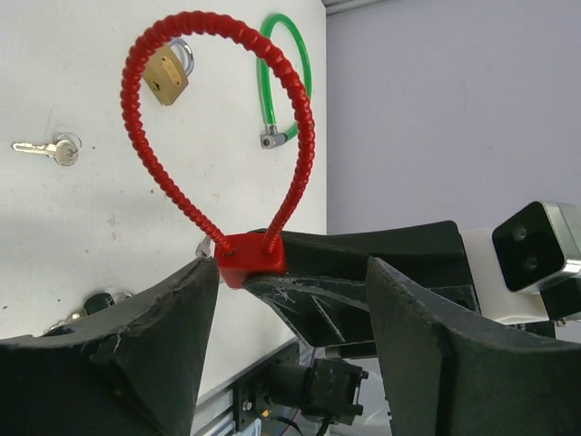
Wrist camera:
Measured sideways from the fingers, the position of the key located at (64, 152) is seventeen centimetres to the left.
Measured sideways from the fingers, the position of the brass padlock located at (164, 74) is twelve centimetres to the left.
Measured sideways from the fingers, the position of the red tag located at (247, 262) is two centimetres to the left.
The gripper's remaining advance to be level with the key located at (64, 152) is thirteen centimetres.
